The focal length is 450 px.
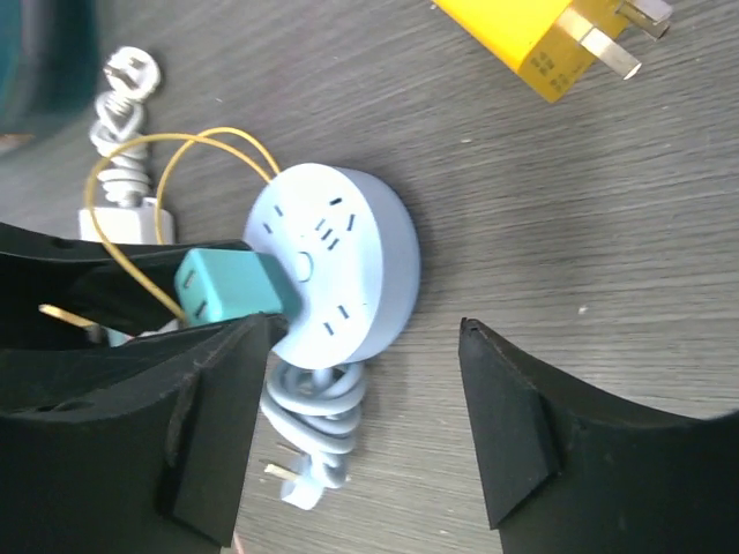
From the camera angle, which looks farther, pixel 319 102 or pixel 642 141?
pixel 319 102

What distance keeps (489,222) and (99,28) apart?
351mm

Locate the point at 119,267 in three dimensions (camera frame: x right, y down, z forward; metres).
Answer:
(-0.110, -0.004, 0.196)

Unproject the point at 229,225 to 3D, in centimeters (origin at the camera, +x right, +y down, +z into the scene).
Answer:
(-9.5, -3.4, 30.3)

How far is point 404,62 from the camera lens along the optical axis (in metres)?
0.219

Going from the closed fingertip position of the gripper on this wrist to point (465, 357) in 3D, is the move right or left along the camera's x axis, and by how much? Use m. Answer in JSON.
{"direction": "right", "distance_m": 0.032}

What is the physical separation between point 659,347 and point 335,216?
0.143m

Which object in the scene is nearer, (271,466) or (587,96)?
(587,96)

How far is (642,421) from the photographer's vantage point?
0.065 metres

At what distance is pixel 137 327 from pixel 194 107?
0.531 ft

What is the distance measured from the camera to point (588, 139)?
18.0cm

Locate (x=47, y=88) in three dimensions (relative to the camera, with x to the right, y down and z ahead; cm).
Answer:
(-25.5, -14.8, 35.3)

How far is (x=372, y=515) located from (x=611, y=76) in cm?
25.7

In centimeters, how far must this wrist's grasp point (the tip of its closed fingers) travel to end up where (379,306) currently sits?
4.2

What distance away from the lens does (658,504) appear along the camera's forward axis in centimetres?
5.2

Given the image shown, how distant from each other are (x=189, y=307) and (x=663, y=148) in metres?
0.203

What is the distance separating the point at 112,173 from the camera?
321 millimetres

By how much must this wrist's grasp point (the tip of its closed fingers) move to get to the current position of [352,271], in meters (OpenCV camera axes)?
(-0.005, -0.020, 0.047)

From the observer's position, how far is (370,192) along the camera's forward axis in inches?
7.84

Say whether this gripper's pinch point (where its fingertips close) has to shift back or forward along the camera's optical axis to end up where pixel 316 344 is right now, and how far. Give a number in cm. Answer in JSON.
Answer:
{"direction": "forward", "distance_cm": 6.3}

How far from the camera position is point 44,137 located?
431 millimetres

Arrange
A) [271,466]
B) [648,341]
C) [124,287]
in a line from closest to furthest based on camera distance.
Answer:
[648,341], [124,287], [271,466]

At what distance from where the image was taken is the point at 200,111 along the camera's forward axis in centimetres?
30.4

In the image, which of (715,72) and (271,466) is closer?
(715,72)

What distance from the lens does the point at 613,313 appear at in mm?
183

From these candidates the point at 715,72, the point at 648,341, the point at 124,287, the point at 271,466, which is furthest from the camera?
the point at 271,466

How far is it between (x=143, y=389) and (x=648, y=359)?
0.592ft
